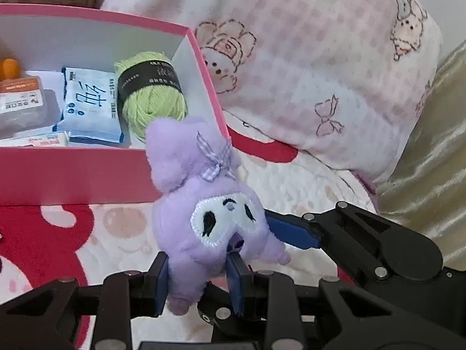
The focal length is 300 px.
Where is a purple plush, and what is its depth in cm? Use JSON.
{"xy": [205, 214], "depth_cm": 16.0}
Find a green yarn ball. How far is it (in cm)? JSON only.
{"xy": [152, 103], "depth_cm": 33.2}
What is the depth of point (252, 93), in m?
0.446
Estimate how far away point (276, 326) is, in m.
0.067
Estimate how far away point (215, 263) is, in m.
0.153
